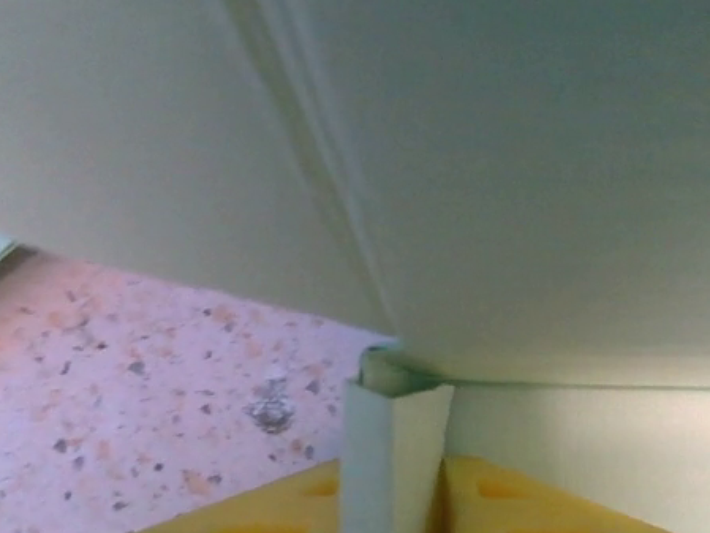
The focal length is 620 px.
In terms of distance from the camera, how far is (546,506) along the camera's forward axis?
0.07 m

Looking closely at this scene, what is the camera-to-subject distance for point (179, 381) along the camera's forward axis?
108 millimetres

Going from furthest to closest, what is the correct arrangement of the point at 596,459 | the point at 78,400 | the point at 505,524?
the point at 78,400
the point at 596,459
the point at 505,524

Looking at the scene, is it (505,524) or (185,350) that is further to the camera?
(185,350)

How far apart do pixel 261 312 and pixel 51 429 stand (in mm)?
45

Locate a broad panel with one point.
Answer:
(606, 120)

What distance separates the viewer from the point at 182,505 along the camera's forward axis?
106 millimetres

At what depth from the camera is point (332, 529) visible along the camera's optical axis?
6.8cm

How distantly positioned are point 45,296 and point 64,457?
29 millimetres

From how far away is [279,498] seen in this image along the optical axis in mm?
75

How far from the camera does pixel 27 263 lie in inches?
4.67

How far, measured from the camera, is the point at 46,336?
4.56 inches

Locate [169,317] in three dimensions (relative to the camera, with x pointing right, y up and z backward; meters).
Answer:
(-0.032, -0.009, -0.110)

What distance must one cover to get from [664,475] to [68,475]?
100 mm

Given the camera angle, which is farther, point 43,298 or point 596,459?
point 43,298

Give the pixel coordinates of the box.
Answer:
[396,437]

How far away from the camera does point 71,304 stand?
0.378 ft

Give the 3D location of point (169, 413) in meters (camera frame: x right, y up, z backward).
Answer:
(-0.032, -0.025, -0.108)
